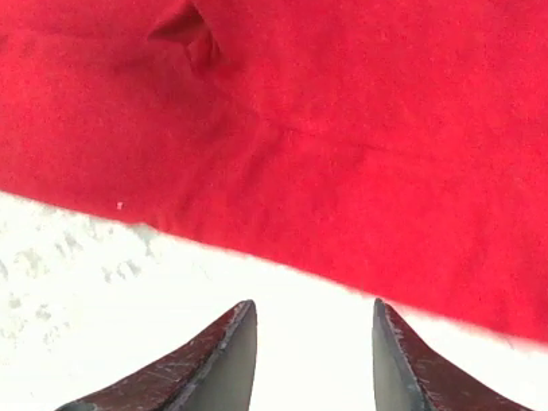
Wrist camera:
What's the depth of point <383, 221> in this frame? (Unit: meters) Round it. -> 0.27
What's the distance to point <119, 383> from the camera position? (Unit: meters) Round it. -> 0.09
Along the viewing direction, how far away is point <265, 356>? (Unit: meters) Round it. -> 0.31
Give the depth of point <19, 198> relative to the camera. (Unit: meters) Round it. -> 0.39
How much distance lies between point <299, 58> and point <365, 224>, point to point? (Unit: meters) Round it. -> 0.09
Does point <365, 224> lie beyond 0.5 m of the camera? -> No
